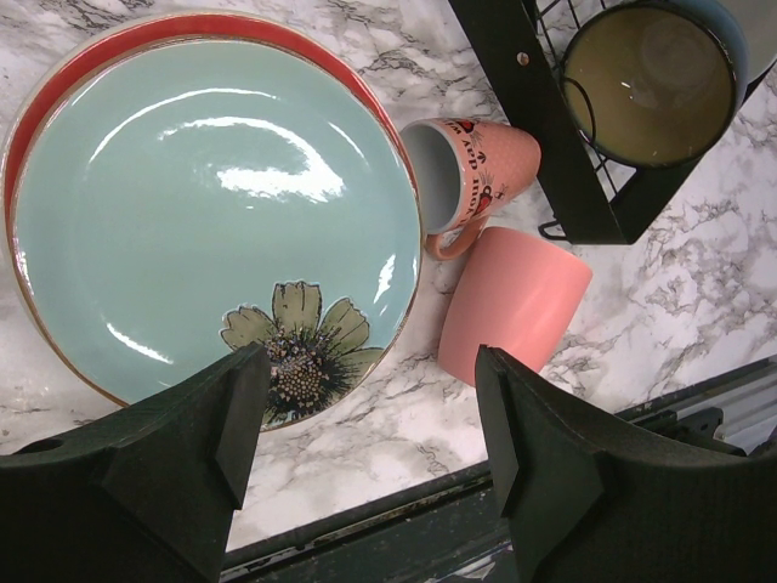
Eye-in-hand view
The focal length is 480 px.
Query: From the camera's viewpoint, should the flower near (319, 358) be moved left or right to close the sideways gap to the pink mug near (522, 288)?
a. right b. left
Result: a.
Query: Suppose the flower near (319, 358) leans over sideways onto the pink mug near (522, 288). Which side of the flower near (319, 358) should be propped, left or right, camera's view?
a. right b. left
Result: a.
